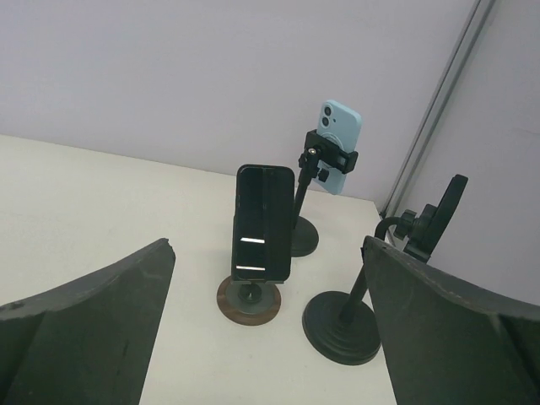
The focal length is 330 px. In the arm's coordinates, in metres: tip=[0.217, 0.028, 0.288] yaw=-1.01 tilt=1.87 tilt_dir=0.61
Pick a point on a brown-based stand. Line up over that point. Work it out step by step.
Brown-based stand: at (249, 299)
Where the gripper would land: below the image
Gap right in the image ≈ 0.016 m
Gap up in the image ≈ 0.197 m
Image right, in the arm's axes = (cos(yaw), sin(yaw)) = (cos(-1.01), sin(-1.01)) = (0.532, -0.847)
Image up, in the arm's axes = (-sin(yaw), cos(yaw)) = (0.847, 0.532)
Move = gap right · image right + gap up · image up = 0.016 · (0.532, -0.847) + 0.197 · (0.847, 0.532) = (0.175, 0.091) m
Target = tip + move = (0.217, 0.028) + (0.175, 0.091) = (0.392, 0.119) m
Length of the move = √(0.175² + 0.091²) = 0.197 m
Lined up before the move (within 0.02 m)? 0.197 ≥ 0.02, so no
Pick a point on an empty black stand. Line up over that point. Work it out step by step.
Empty black stand: at (342, 327)
Where the gripper would land: below the image
Gap right in the image ≈ 0.143 m
Gap up in the image ≈ 0.163 m
Image right, in the arm's axes = (cos(yaw), sin(yaw)) = (cos(-1.01), sin(-1.01)) = (0.532, -0.847)
Image up, in the arm's axes = (-sin(yaw), cos(yaw)) = (0.847, 0.532)
Move = gap right · image right + gap up · image up = 0.143 · (0.532, -0.847) + 0.163 · (0.847, 0.532) = (0.214, -0.034) m
Target = tip + move = (0.217, 0.028) + (0.214, -0.034) = (0.431, -0.006) m
Length of the move = √(0.214² + (-0.034)²) = 0.217 m
Lined up before the move (within 0.02 m)? 0.217 ≥ 0.02, so no
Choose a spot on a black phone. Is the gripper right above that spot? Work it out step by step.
Black phone: at (263, 223)
Where the gripper would land: below the image
Gap right in the image ≈ 0.019 m
Gap up in the image ≈ 0.227 m
Image right, in the arm's axes = (cos(yaw), sin(yaw)) = (cos(-1.01), sin(-1.01)) = (0.532, -0.847)
Image up, in the arm's axes = (-sin(yaw), cos(yaw)) = (0.847, 0.532)
Move = gap right · image right + gap up · image up = 0.019 · (0.532, -0.847) + 0.227 · (0.847, 0.532) = (0.202, 0.105) m
Target = tip + move = (0.217, 0.028) + (0.202, 0.105) = (0.419, 0.133) m
Length of the move = √(0.202² + 0.105²) = 0.228 m
Lined up (within 0.02 m)? 0.228 ≥ 0.02, so no
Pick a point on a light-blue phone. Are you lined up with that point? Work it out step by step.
Light-blue phone: at (339, 136)
Where the gripper would land: below the image
Gap right in the image ≈ 0.122 m
Gap up in the image ≈ 0.372 m
Image right, in the arm's axes = (cos(yaw), sin(yaw)) = (cos(-1.01), sin(-1.01)) = (0.532, -0.847)
Image up, in the arm's axes = (-sin(yaw), cos(yaw)) = (0.847, 0.532)
Move = gap right · image right + gap up · image up = 0.122 · (0.532, -0.847) + 0.372 · (0.847, 0.532) = (0.380, 0.095) m
Target = tip + move = (0.217, 0.028) + (0.380, 0.095) = (0.597, 0.123) m
Length of the move = √(0.380² + 0.095²) = 0.392 m
Lined up (within 0.02 m)? 0.392 ≥ 0.02, so no
